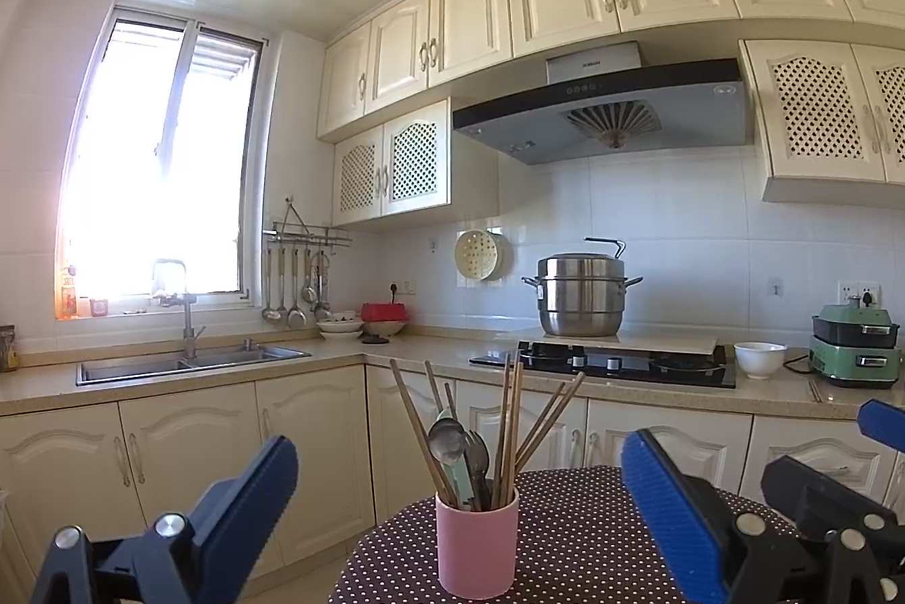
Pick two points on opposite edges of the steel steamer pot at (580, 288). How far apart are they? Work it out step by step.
Real size ≈ 29.1 cm
Edges: (539, 315), (624, 274)
Apparent size = √((624 - 539)² + (315 - 274)²) = 94 px
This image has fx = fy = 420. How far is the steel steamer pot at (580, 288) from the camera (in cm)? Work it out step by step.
Depth = focal length · real size / apparent size = 420 · 29.1 / 94 = 130.0 cm
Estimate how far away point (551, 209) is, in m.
1.613
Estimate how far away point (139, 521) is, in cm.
78.6
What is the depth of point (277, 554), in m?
1.152
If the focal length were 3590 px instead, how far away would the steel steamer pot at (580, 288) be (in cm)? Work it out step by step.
Depth = focal length · real size / apparent size = 3590 · 29.1 / 94 = 1111.4 cm
